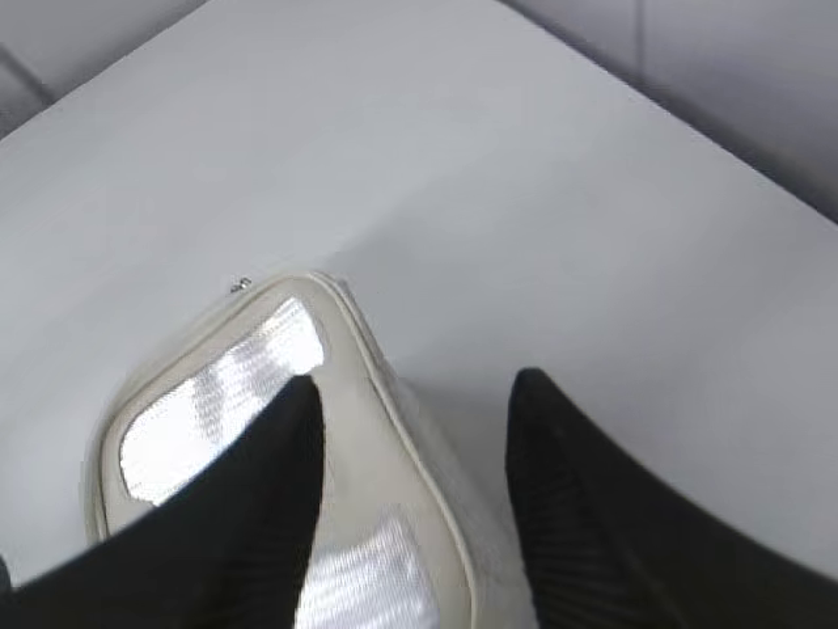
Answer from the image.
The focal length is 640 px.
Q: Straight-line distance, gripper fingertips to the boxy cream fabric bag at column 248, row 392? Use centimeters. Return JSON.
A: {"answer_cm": 20.6}
